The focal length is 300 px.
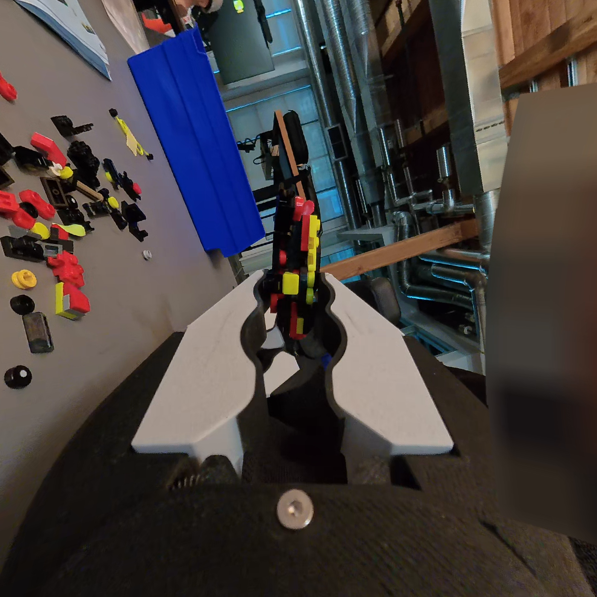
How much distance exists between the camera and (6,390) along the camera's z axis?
10.6 centimetres

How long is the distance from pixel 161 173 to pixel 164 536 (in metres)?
0.42

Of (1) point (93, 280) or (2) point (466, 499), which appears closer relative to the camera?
(2) point (466, 499)

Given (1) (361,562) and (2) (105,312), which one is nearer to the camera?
(1) (361,562)

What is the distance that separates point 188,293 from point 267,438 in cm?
17.9

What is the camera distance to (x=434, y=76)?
3.54 m

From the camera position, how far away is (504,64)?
271.8cm

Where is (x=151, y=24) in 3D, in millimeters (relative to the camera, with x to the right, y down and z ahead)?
(-1657, -3107, 3505)

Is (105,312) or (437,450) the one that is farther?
(105,312)

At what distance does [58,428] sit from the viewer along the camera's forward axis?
0.397 feet

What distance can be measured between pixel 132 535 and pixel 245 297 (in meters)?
0.07

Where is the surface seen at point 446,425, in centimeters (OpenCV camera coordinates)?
(3.3, 2.9, 6.7)

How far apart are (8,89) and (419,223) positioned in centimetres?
438.6

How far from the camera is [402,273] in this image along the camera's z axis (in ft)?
13.76

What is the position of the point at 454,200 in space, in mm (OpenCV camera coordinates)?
(1620, -1006, 3139)

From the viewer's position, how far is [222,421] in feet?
0.22

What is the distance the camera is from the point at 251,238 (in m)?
0.48

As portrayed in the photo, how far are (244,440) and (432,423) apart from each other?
0.04m

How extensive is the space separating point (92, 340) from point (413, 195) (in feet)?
14.73

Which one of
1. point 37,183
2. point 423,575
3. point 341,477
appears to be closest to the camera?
point 423,575

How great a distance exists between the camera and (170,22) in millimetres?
2250

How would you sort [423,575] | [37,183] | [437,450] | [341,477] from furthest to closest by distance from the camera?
[341,477] → [37,183] → [437,450] → [423,575]

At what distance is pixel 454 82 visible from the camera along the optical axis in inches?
96.85
